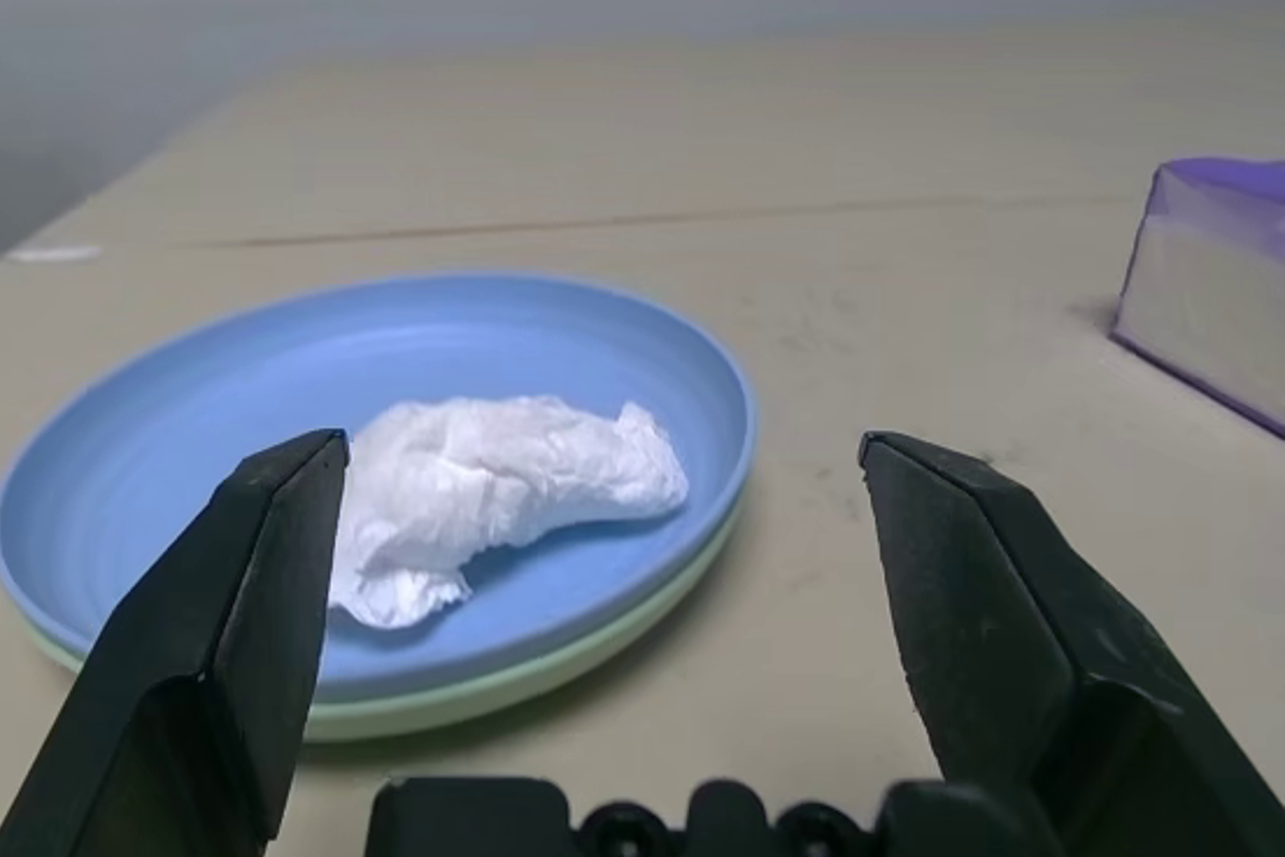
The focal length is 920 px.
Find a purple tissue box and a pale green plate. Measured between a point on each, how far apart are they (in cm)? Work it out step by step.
Purple tissue box: pixel (1204, 287), depth: about 28.2 cm
Pale green plate: pixel (459, 702), depth: about 17.2 cm
Gap across the image: about 23.9 cm
Depth gap = 28.2 - 17.2 = 11.0 cm
Straight-line distance = sqrt(gap across the image^2 + depth gap^2) = sqrt(23.9^2 + 11.0^2) = 26.3 cm
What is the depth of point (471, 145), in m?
0.64
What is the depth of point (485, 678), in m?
0.17
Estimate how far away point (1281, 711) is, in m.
0.18
